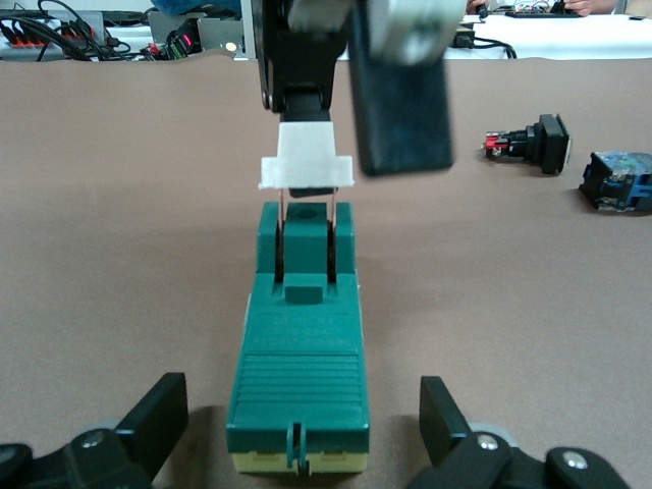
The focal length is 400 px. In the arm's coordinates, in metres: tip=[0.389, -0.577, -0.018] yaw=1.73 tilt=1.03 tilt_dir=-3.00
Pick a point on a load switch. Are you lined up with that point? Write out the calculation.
Load switch: pixel (302, 346)
Going straight down, the gripper lands at: (304, 398)
Gap right in the picture: about 0.000 m
Gap up in the picture: about -0.004 m
Picture right, in the arm's axes = (cos(yaw), sin(yaw)) = (cos(1.73), sin(1.73)) = (-0.159, 0.987)
Picture up, in the arm's axes = (-sin(yaw), cos(yaw)) = (-0.987, -0.159)
Move = gap right * picture right + gap up * picture up = 0.000 * (-0.159, 0.987) + (-0.004) * (-0.987, -0.159) = (0.004, 0.001) m
Target = tip + move = (0.389, -0.577) + (0.004, 0.001) = (0.393, -0.576) m
Distance to move = sqrt(0.004^2 + 0.001^2) = 0.004 m
Lined up (within 0.02 m)? 0.004 < 0.02, so yes
